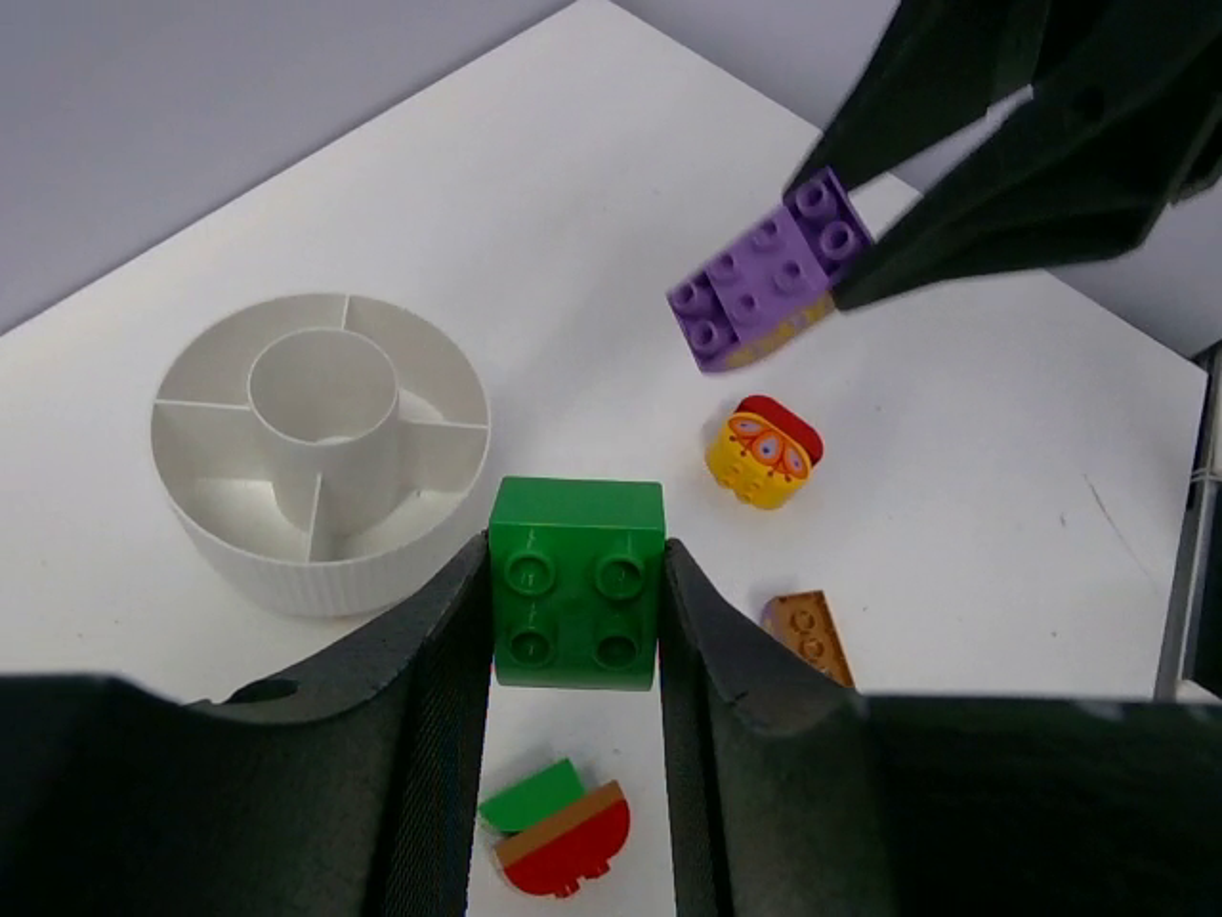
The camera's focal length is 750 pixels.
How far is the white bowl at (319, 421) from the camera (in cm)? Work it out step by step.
Physical span ≈ 15.7 cm
Opposite edges: (246, 594), (377, 301)
Apparent span = √((377 - 246)² + (594 - 301)²) = 321 px
Depth = focal length · physical span / apparent span = 750 · 15.7 / 321 = 36.7 cm
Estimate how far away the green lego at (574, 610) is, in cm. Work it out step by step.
Physical span ≈ 3.9 cm
Opposite edges: (572, 687), (579, 481)
Apparent span = √((579 - 572)² + (687 - 481)²) = 206 px
Depth = focal length · physical span / apparent span = 750 · 3.9 / 206 = 14.2 cm
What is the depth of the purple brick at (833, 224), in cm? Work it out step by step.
Physical span ≈ 1.5 cm
Opposite edges: (806, 240), (854, 213)
Apparent span = √((854 - 806)² + (240 - 213)²) = 55 px
Depth = focal length · physical span / apparent span = 750 · 1.5 / 55 = 20.5 cm
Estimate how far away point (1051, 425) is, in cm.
59.8
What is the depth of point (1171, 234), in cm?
67.2
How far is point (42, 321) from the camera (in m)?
0.43
